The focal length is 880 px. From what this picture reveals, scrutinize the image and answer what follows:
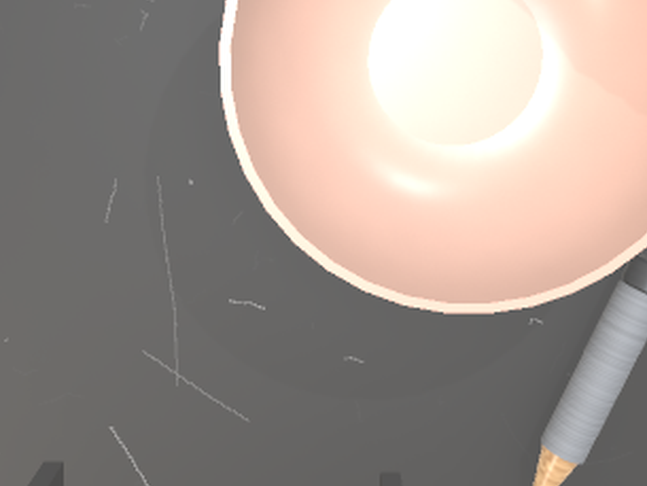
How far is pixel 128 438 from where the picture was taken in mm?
319

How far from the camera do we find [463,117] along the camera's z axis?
285 millimetres

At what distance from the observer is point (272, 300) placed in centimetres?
30.6

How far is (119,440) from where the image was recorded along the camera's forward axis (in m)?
0.319

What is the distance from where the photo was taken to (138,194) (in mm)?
296

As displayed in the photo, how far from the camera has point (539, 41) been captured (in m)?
0.279

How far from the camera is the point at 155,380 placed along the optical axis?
0.313 m
